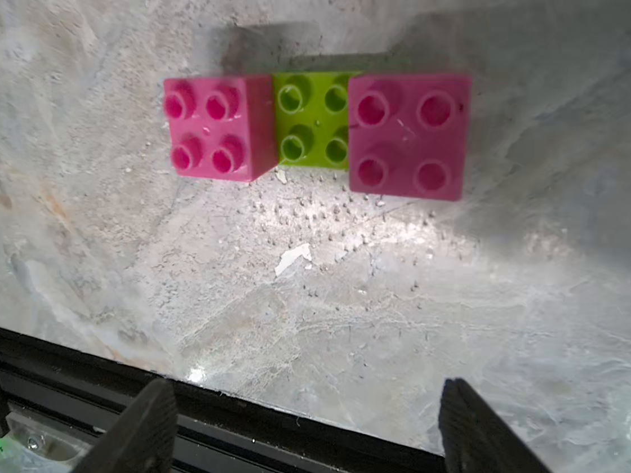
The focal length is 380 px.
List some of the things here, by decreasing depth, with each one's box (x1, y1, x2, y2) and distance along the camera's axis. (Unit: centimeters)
1. lime green toy brick: [274, 72, 358, 169]; 13.5 cm
2. pink toy brick: [164, 75, 278, 182]; 12.8 cm
3. pink toy brick: [348, 74, 471, 200]; 10.6 cm

